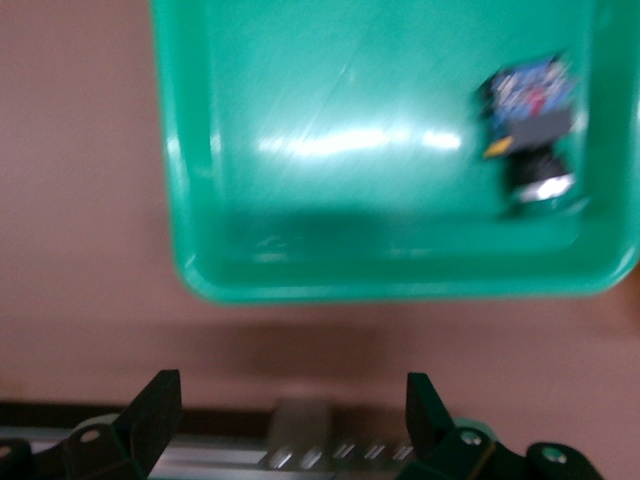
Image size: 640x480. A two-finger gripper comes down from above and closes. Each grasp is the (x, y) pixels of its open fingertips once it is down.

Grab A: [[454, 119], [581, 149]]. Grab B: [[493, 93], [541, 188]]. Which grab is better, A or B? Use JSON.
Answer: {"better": "A", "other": "too_narrow"}

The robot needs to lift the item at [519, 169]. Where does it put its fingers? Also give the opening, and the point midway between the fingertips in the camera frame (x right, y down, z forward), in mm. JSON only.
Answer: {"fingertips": [[463, 146], [572, 136]], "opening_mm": 59, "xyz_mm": [107, -55, 210]}

